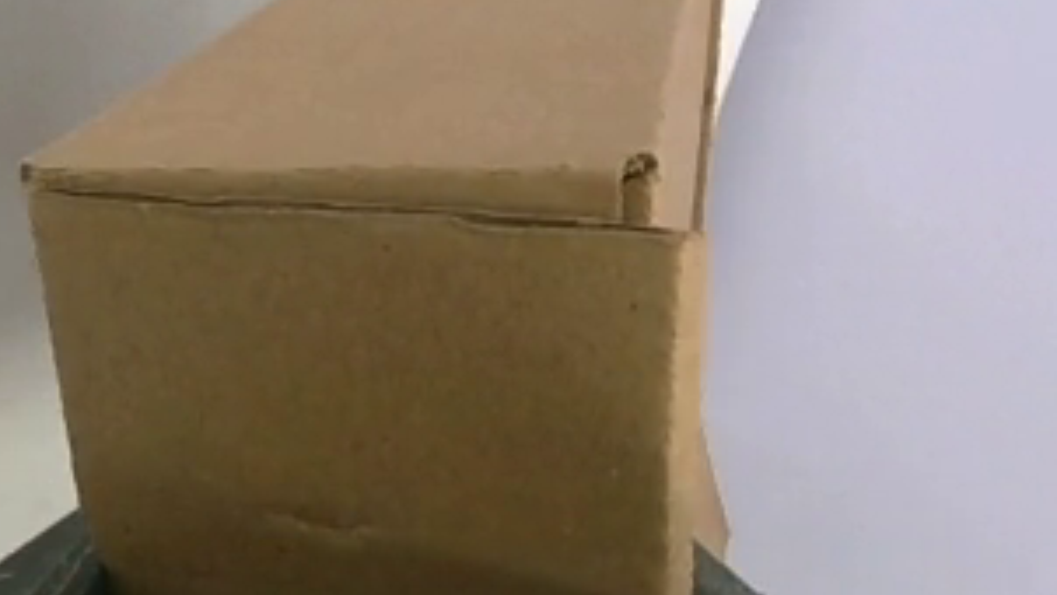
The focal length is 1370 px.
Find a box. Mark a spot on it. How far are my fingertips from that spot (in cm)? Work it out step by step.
Where the fingertips would meet: pixel (378, 518), depth: about 15.0 cm
Box: pixel (376, 264), depth: about 10.3 cm
Forward = object depth - fingertip depth = 10.3 - 15.0 = -4.7 cm
Right of the fingertips: about 0.1 cm
Down from the fingertips: about -2.4 cm
Straight-line distance = sqrt(forward^2 + right^2 + down^2) = sqrt((-4.7)^2 + 0.1^2 + (-2.4)^2) = 5.3 cm
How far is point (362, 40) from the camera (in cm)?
14.1
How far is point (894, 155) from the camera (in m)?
0.746
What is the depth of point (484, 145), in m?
0.104
